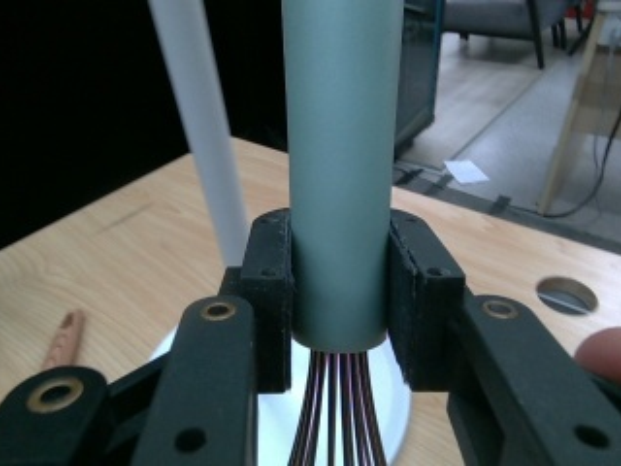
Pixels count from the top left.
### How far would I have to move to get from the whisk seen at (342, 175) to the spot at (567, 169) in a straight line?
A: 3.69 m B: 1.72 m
B: 1.72 m

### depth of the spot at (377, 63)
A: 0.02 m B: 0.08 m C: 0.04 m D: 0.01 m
B: 0.08 m

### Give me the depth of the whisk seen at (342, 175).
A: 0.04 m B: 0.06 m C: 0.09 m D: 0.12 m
C: 0.09 m

